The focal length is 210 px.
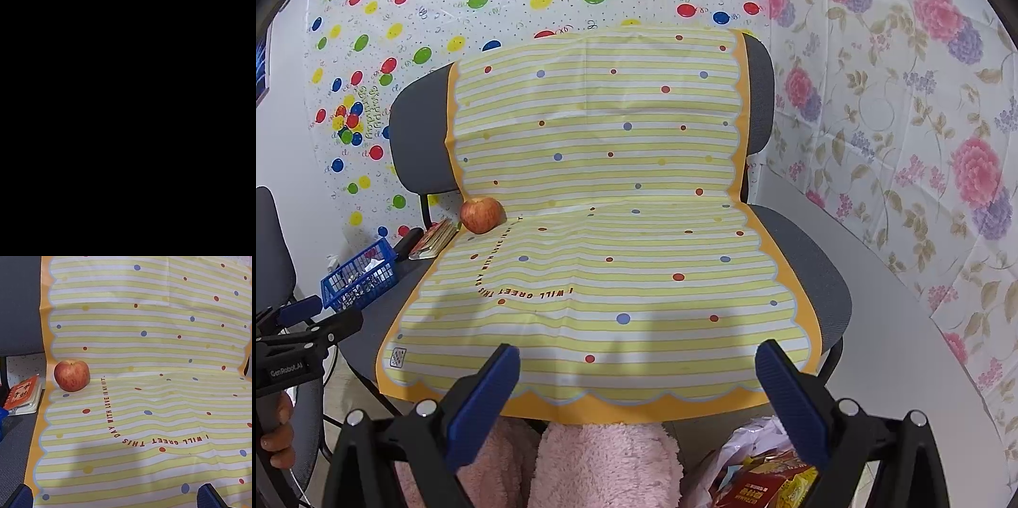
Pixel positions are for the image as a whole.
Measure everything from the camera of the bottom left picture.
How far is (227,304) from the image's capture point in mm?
503

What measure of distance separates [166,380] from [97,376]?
171mm

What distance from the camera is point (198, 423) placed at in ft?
1.170

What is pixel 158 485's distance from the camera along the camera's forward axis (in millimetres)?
248

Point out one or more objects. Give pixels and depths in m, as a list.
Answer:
- striped mat [156, 414]: 0.378 m

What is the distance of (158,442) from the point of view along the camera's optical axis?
1.007 ft

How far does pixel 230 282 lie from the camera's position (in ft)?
1.622

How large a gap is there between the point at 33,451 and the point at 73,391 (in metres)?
0.186

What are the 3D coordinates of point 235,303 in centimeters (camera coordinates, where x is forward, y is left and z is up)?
(50.6, -30.3, 23.4)

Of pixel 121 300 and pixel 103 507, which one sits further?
pixel 121 300

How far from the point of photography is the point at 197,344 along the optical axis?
0.541 meters

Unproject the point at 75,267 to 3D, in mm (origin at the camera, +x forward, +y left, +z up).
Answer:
(415, 106, 266)

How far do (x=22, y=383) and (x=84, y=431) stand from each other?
8.65 inches

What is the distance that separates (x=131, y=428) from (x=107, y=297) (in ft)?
0.941

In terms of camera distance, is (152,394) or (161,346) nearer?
(152,394)

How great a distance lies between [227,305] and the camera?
0.504 meters

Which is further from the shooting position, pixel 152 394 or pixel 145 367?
pixel 145 367

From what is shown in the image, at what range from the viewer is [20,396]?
1.325ft
